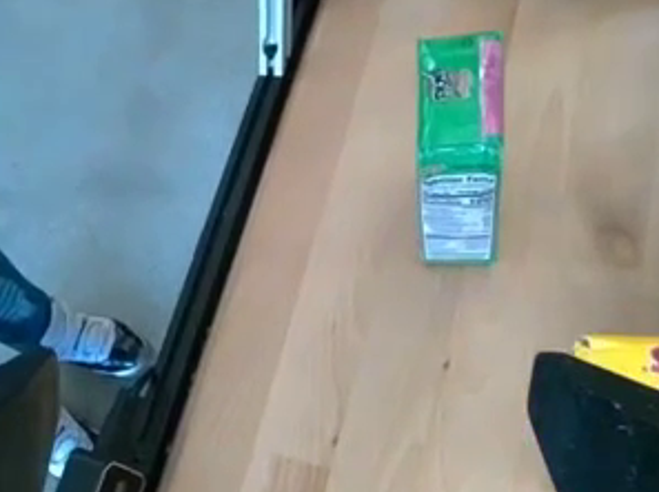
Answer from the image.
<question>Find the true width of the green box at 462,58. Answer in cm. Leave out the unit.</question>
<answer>3.7</answer>
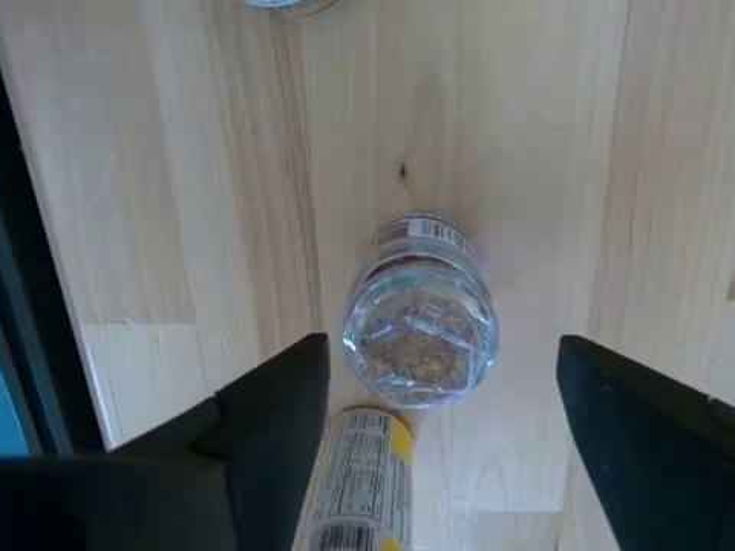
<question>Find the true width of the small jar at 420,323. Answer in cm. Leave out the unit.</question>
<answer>3.7</answer>
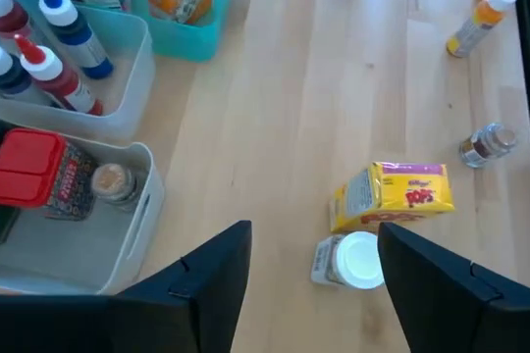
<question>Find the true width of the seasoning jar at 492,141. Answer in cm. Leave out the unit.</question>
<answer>3.9</answer>
